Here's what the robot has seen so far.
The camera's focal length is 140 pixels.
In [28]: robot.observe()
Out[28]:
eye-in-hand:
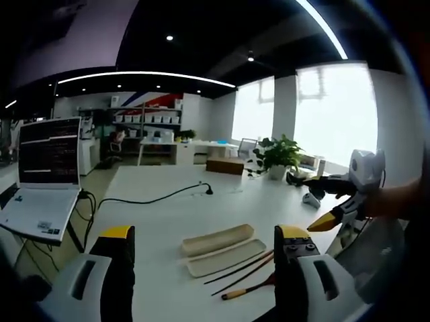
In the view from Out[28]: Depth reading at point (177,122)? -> around 5.209 m
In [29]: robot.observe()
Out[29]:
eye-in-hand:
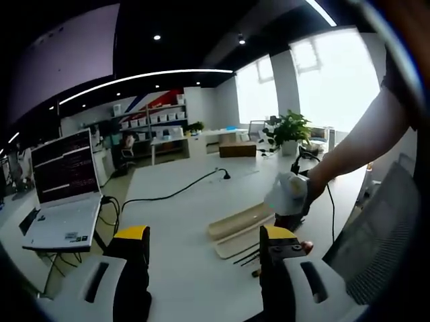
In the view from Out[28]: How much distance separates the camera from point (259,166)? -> around 1.046 m
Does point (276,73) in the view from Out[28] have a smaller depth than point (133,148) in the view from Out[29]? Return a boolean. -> true
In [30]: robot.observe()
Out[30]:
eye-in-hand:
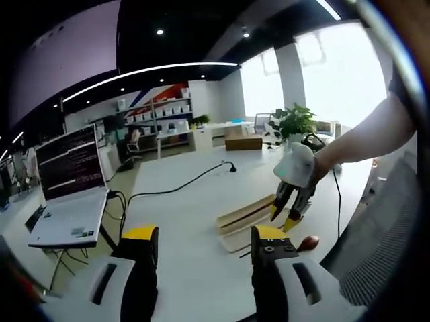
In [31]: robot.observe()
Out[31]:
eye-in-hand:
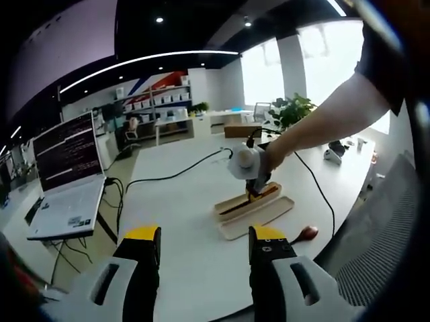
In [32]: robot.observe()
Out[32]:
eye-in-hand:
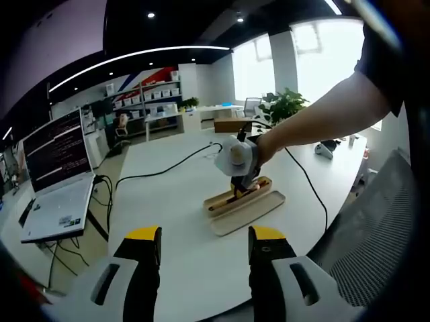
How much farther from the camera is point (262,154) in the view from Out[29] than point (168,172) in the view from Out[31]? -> 0.373 m
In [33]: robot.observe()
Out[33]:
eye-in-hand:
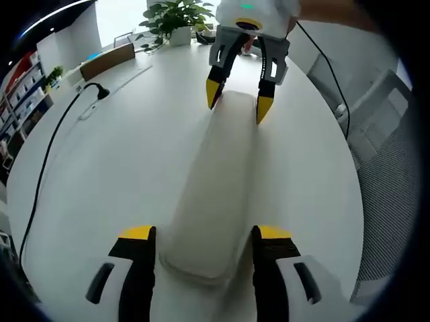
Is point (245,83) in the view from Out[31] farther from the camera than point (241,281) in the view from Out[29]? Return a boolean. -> true
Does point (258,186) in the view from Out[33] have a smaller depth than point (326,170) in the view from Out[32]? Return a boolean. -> true
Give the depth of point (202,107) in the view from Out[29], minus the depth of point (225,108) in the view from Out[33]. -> 5.443 m
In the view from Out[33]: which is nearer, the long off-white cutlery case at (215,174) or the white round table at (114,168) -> the long off-white cutlery case
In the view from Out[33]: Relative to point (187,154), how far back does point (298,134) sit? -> around 0.029 m
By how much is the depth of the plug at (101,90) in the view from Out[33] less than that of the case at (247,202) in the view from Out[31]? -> 0.159 m
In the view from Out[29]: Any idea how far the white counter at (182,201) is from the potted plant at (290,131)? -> around 0.938 m
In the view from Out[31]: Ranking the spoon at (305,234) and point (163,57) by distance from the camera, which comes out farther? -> point (163,57)
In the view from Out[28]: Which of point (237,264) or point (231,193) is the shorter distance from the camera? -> point (237,264)
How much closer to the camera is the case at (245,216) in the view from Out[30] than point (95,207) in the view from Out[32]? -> 1.177 m
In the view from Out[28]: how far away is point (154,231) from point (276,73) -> around 3.836 m
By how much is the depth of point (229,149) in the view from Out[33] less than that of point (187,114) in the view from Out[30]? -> 5.113 m
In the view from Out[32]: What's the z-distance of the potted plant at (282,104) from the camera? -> around 0.910 m
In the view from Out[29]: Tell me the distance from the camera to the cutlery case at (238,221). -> around 0.408 m
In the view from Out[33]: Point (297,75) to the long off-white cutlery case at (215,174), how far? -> around 0.537 m
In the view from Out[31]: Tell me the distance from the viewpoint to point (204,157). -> around 0.806 m
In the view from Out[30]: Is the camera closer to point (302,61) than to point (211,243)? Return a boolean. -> false
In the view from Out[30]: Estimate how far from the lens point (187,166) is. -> around 0.914 m
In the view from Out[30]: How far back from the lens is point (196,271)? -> around 0.249 m
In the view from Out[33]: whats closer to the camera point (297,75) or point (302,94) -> point (302,94)
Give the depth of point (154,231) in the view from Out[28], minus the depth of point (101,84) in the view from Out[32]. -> -3.555 m
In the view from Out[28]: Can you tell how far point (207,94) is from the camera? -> around 5.681 m
